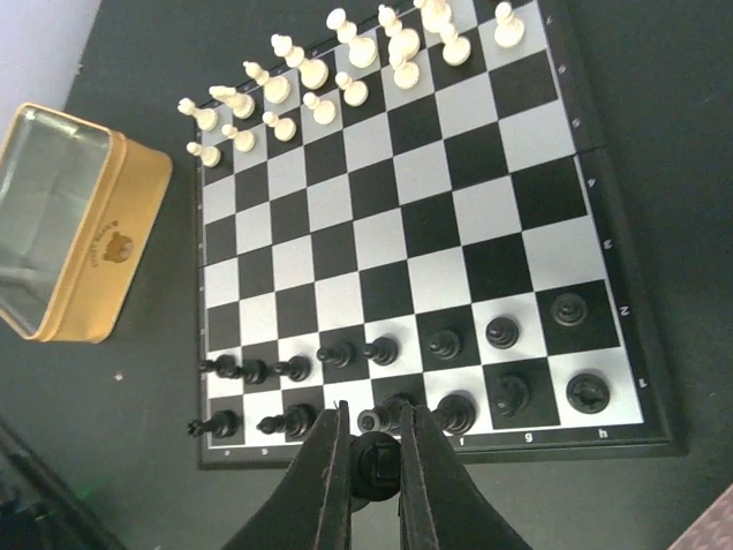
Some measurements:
Input: For this image, determine the depth of the board at [342, 263]. Report lengths in millimeters.
Output: 275 mm
Input: For this image, determine the depth of the spot at [190, 506]. Report lengths in millimeters.
Output: 318 mm
Input: For this image, determine the depth of the spot at [33, 502]. Report lengths in millimeters.
Output: 386 mm
Input: For this image, determine the depth of the spot at [375, 221]. Report lengths in millimeters.
Output: 269 mm
Input: For this image, determine the depth of the spot at [262, 415]. Report lengths in millimeters.
Output: 284 mm
Input: For this image, determine the depth of the spot at [121, 75]. Report lengths in millimeters.
Output: 462 mm
Input: What depth would a depth sensor at the camera report for the spot at [523, 422] (millimeters)?
Output: 213 mm
Input: Tell me the distance from the camera to the spot at [69, 105]. Report lengths in millimeters.
Output: 504 mm
